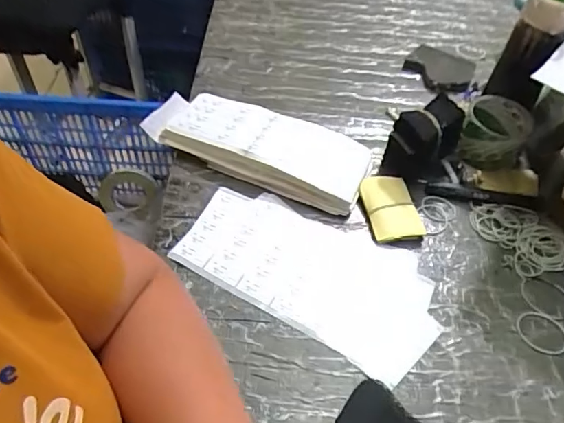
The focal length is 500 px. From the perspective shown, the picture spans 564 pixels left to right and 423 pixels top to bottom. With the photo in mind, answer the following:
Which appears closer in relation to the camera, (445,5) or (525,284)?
(525,284)

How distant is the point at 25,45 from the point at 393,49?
892 mm

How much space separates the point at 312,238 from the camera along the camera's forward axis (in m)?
0.58

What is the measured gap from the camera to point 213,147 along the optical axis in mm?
630

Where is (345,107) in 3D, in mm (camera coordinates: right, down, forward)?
(95, -157, 745)

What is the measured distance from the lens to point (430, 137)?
595mm

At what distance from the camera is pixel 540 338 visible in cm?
52.0

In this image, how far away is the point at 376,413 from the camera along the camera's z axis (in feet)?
1.51

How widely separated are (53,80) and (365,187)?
1.63 m

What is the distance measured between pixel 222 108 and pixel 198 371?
0.42m

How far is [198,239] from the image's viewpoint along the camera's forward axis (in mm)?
563

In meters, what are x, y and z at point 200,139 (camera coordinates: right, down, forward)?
(-0.103, -0.092, 0.632)

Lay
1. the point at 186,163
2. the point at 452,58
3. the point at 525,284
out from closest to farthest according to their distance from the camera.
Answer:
the point at 525,284
the point at 186,163
the point at 452,58

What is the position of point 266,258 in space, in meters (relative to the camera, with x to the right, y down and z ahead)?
(-0.018, 0.053, 0.555)

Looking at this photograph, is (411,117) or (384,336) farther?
(411,117)

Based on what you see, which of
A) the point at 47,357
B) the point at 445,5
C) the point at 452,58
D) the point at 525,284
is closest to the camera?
the point at 47,357

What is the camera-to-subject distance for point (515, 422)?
0.46m

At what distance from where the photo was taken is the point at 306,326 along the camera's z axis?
51.1 centimetres

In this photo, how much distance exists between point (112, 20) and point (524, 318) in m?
1.41

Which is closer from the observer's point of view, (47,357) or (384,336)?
(47,357)

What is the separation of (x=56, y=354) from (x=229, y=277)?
0.882ft

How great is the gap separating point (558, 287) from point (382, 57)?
18.41 inches

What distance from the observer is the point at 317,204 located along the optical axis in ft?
2.00
